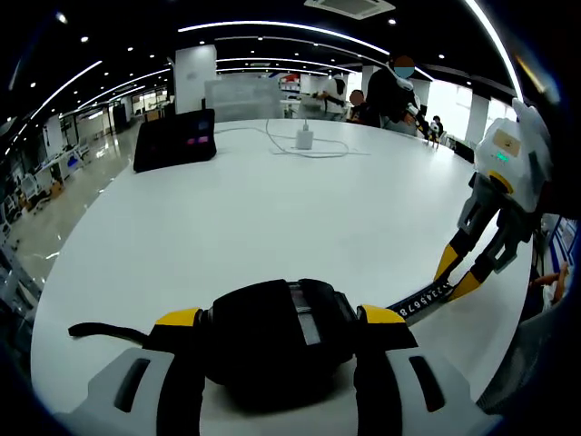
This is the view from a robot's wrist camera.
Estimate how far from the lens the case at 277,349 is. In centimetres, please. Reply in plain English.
Close to 6.0 centimeters.

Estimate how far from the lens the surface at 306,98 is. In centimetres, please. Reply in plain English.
Close to 280.8 centimeters.

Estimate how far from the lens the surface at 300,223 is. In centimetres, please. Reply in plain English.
Close to 26.1 centimeters.

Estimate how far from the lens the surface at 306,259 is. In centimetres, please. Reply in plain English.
Close to 21.2 centimeters.

